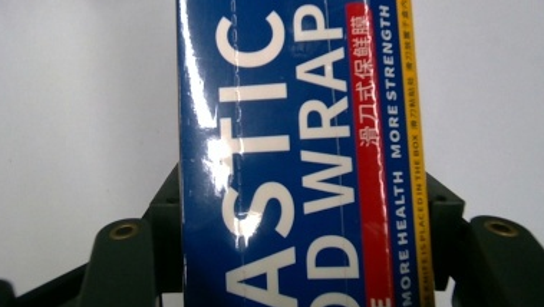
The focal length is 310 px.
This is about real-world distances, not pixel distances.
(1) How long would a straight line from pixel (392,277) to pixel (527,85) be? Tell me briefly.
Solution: Roughly 28.3 centimetres.
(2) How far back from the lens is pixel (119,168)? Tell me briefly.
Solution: 21.5 centimetres, roughly.
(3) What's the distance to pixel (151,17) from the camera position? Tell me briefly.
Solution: 23.5 centimetres or so.
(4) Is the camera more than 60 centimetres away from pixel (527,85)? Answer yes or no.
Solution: no
